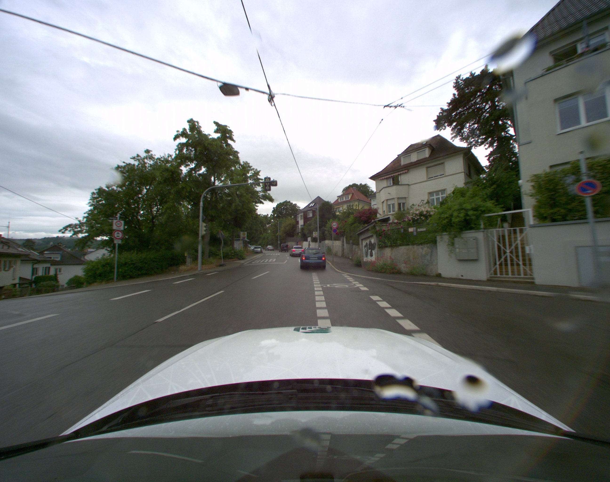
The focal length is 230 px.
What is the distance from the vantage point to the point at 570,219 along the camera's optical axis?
7.42 metres

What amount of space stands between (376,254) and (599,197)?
347 inches

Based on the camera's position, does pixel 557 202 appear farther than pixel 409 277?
No

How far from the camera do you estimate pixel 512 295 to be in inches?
248

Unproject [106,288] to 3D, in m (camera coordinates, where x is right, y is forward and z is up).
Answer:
(-9.27, 10.40, -2.21)

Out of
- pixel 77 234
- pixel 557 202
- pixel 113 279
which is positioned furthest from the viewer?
pixel 77 234

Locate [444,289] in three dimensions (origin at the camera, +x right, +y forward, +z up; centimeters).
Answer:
(436, 737, -160)

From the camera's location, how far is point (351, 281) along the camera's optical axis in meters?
9.40

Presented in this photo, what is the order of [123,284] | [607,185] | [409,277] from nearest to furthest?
[607,185]
[409,277]
[123,284]

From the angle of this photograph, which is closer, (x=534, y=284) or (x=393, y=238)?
(x=534, y=284)

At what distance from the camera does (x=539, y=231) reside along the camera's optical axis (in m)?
7.80

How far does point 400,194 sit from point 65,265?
6367 cm

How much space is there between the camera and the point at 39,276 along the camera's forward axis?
3296 cm

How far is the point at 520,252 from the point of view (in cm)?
847

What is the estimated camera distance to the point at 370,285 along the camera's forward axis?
8452mm

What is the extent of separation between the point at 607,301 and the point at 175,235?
24.2 metres

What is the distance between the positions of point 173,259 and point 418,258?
19.5 m

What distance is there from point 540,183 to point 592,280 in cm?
332

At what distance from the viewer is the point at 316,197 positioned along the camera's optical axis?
220 feet

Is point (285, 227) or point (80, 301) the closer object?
point (80, 301)

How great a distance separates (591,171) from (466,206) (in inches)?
128

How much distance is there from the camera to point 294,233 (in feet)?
217

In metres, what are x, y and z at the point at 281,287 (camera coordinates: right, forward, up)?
(-0.98, 8.04, -1.67)
